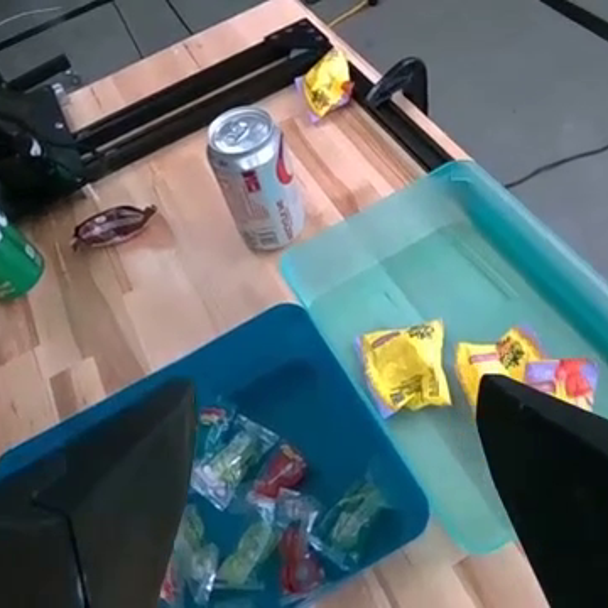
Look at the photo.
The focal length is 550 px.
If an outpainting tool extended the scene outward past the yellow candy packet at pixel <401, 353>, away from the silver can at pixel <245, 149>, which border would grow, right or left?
Right

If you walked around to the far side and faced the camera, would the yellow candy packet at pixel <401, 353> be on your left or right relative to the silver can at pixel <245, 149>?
Left

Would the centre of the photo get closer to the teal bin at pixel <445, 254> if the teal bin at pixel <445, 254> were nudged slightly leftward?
Yes

